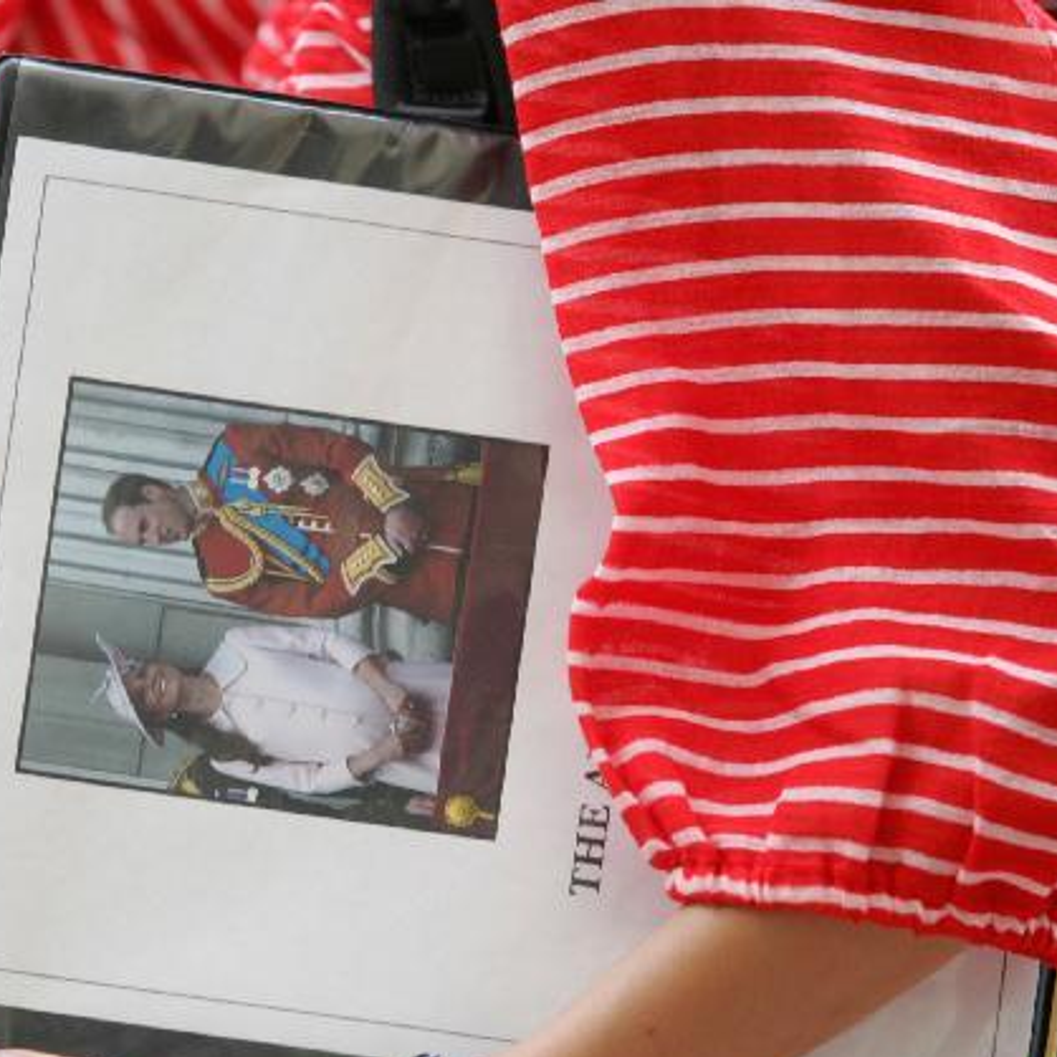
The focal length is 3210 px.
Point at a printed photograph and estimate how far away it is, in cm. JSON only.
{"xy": [281, 608], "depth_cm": 77.9}
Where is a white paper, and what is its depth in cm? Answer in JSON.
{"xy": [302, 876], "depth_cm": 77.9}
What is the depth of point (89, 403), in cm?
77.9
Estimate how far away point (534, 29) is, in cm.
73.0
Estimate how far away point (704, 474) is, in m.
0.723
